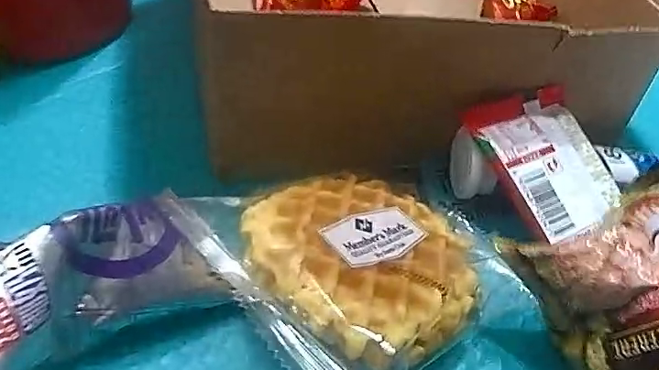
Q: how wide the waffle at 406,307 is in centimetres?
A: roughly 8 cm
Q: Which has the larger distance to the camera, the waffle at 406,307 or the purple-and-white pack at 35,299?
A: the waffle
